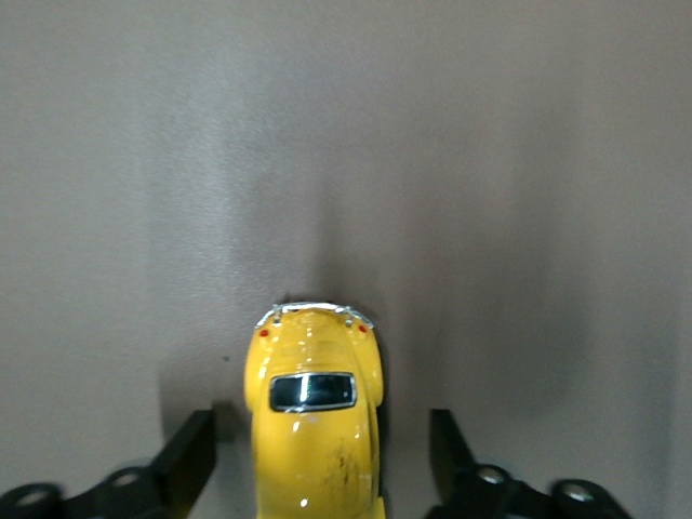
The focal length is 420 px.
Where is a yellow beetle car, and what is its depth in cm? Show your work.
Location: (314, 367)
Endpoints: (250, 411), (375, 410)
Span in pixels = √((375 − 250)² + (411 − 410)²) = 125 px
Actual span ≈ 3.8 cm
Depth = focal length × actual span ÷ span in pixels = 420 × 3.8 ÷ 125 = 12.8 cm
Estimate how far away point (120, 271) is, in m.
0.148
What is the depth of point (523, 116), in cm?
14.8
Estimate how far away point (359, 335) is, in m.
0.133
